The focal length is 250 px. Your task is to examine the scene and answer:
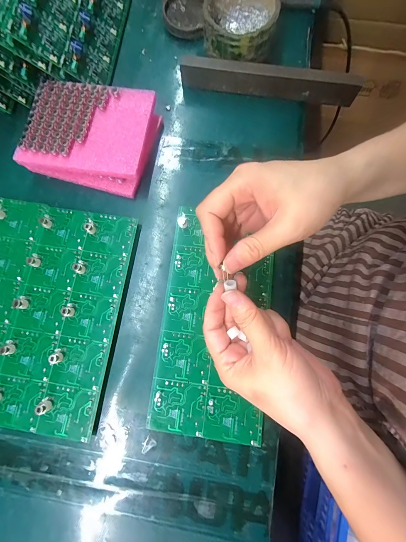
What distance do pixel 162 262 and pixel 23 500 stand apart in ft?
0.84

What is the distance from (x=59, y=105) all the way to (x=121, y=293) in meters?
0.23

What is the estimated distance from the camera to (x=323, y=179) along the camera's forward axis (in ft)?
0.57

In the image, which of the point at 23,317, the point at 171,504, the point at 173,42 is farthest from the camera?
the point at 173,42

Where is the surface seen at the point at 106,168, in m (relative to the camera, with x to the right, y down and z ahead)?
(-0.105, -0.112, 0.277)

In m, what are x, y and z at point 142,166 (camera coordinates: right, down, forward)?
(-0.068, -0.117, 0.285)

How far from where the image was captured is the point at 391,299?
237 millimetres

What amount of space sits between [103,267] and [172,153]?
0.535 feet

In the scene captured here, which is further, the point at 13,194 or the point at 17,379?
the point at 13,194

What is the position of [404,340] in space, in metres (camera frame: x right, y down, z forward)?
(0.164, 0.056, 0.205)

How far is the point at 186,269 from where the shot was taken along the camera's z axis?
27.2cm

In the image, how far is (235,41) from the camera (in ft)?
0.98

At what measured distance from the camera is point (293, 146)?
31.7cm

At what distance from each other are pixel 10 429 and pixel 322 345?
1.140 feet

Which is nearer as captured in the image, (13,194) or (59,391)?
(59,391)

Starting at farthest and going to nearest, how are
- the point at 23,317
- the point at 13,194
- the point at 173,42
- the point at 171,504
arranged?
the point at 173,42, the point at 13,194, the point at 23,317, the point at 171,504

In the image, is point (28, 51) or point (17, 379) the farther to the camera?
point (28, 51)

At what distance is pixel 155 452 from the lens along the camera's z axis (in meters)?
0.24

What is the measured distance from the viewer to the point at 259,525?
0.742 ft

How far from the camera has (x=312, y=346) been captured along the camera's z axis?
0.32 m

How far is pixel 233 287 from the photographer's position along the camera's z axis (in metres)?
0.19

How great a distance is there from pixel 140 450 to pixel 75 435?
62 millimetres

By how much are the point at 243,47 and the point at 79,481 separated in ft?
1.64
